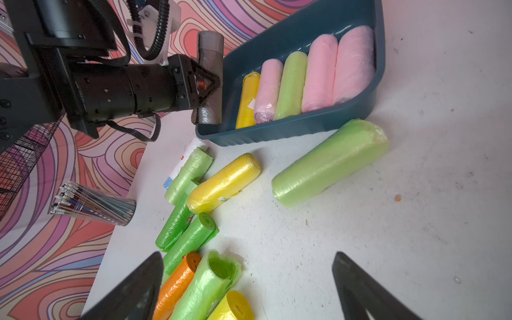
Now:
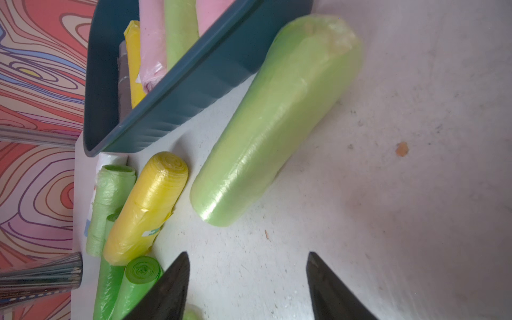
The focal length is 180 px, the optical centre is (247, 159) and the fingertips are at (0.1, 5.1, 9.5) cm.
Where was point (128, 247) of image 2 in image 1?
[205, 202]
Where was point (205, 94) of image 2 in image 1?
[293, 131]
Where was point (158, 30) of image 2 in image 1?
[273, 85]
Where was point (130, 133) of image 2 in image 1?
[234, 136]
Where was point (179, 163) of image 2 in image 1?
[258, 163]
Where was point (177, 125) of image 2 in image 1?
[263, 141]
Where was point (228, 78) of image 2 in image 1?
[312, 129]
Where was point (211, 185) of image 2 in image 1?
[291, 179]
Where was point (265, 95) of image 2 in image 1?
[336, 147]
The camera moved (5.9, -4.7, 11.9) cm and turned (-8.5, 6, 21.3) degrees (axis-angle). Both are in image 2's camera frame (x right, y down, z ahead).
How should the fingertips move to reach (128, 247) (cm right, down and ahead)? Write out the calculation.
Same point in image 1: (205, 202)
Lens distortion: small
Corrected for the turn = (205, 202) rotated by (8.5, -6, -21.3) degrees = (200, 191)
Shift in x = 200 - 128 = 72 px
Pixels from centre = 200 - 247 = -47 px
Depth = (focal length × move right - pixels from centre × move ahead) / shift = (180 × 5.9 - (-47) × 11.9) / 72 = (1062 - (-559.3)) / 72 = 1621.3 / 72 = 22.5 cm
Right of the camera ≈ -14.9 cm
Down from the camera ≈ 10.3 cm
Offset = (right, down, depth) - fingertips = (-14.9, 10.3, 22.5) - (0.1, 5.1, 9.5) = (-15.0, 5.2, 13.0) cm
Is that point where the fingertips would close? no
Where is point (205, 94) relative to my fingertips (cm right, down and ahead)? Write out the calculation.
Same point in image 1: (293, 131)
Lens distortion: small
Corrected for the turn = (293, 131) rotated by (8.5, -6, -21.3) degrees = (257, 92)
Shift in x = 257 - 205 = 52 px
Pixels from centre = 257 - 247 = 10 px
Depth = (focal length × move right - pixels from centre × move ahead) / shift = (180 × 5.9 - 10 × 11.9) / 52 = (1062 - 119) / 52 = 943 / 52 = 18.1 cm
Right of the camera ≈ -4.2 cm
Down from the camera ≈ -6.2 cm
Offset = (right, down, depth) - fingertips = (-4.2, -6.2, 18.1) - (0.1, 5.1, 9.5) = (-4.3, -11.3, 8.6) cm
Is that point where the fingertips would close? no
